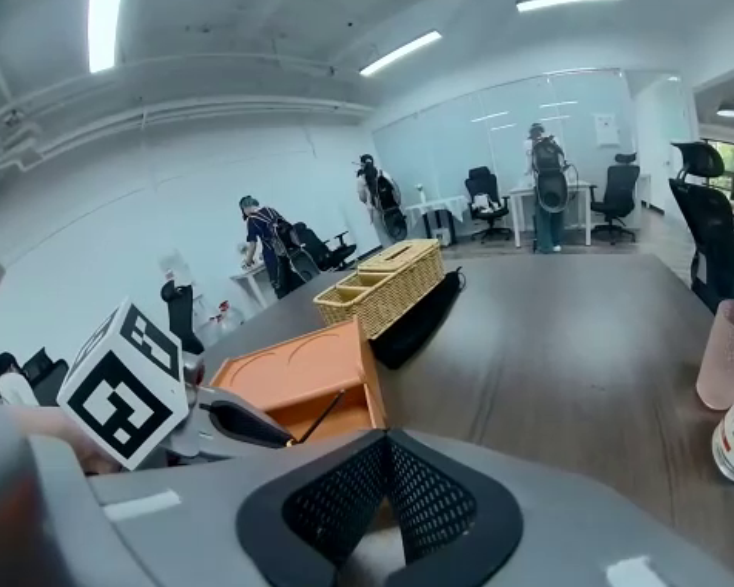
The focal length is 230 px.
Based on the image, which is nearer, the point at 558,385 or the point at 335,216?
the point at 558,385

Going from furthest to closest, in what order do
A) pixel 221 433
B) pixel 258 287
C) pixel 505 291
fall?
pixel 258 287 → pixel 505 291 → pixel 221 433

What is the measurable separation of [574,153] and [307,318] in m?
3.862

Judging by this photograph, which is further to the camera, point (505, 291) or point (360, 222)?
point (360, 222)

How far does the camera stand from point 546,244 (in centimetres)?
216.8

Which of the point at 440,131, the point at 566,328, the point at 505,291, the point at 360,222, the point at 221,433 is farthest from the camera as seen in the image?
the point at 360,222

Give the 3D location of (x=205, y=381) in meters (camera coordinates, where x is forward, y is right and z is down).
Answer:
(0.499, -0.404, 0.207)

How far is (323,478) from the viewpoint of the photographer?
0.061 metres

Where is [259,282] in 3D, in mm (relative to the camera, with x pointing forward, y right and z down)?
(2885, -1367, -152)

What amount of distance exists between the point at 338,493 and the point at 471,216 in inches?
153.13

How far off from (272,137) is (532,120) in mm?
3692

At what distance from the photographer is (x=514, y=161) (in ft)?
9.242

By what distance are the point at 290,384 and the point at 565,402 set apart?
313 mm

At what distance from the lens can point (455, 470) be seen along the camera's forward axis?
5.9cm

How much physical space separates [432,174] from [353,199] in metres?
1.445

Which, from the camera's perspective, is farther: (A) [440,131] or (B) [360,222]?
(B) [360,222]

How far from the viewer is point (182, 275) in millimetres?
2360

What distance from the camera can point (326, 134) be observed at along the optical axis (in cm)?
369.9

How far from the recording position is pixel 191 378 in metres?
0.153

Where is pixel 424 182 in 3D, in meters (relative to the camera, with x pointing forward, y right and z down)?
(3.872, 0.983, -1.976)

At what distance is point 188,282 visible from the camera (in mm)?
2410

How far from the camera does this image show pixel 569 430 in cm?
14.9

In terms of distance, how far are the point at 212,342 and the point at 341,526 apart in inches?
106.82
